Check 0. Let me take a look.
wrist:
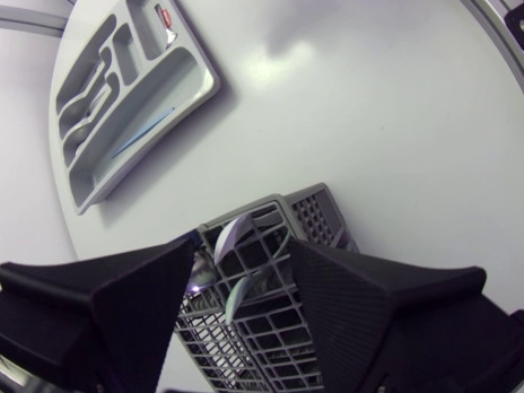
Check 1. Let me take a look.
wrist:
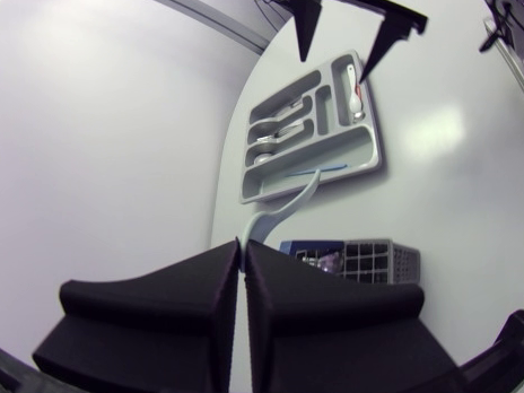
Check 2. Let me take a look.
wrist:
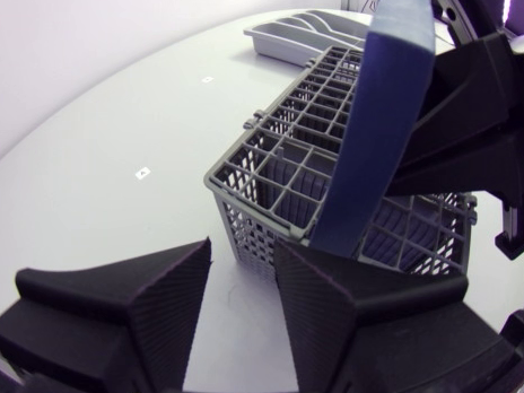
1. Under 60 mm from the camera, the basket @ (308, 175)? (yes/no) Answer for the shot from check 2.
No.
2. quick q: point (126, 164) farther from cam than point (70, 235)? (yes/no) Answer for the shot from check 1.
Yes.
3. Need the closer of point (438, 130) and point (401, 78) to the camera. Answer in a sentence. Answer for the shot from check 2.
Comparing point (438, 130) and point (401, 78), the smaller distance from the camera belongs to point (401, 78).
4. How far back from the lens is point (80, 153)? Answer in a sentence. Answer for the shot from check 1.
The camera depth at point (80, 153) is 605 mm.
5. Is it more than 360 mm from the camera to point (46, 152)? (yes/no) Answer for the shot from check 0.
Yes.
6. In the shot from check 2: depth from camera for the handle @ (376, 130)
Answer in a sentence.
The handle @ (376, 130) has a depth from the camera of 58 mm.
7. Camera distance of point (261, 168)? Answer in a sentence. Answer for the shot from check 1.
Point (261, 168) lies at roughly 618 mm from the camera.
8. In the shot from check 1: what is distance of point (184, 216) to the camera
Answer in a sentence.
Point (184, 216) appears at a camera distance of 794 mm.
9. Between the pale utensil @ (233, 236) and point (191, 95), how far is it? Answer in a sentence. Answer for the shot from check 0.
The pale utensil @ (233, 236) lies at a distance from point (191, 95) of about 234 mm.
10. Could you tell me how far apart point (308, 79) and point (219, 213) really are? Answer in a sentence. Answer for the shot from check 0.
The distance from point (308, 79) to point (219, 213) is 182 mm.
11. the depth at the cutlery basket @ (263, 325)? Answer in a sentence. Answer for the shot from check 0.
Relative to the camera, the cutlery basket @ (263, 325) sits at a depth of 156 mm.
